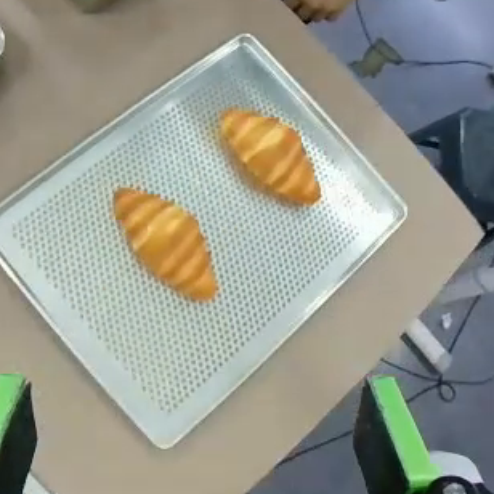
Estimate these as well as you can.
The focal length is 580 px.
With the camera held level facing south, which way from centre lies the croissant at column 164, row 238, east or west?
East
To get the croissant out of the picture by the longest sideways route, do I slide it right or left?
Right
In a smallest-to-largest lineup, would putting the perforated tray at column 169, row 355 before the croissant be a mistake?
Yes
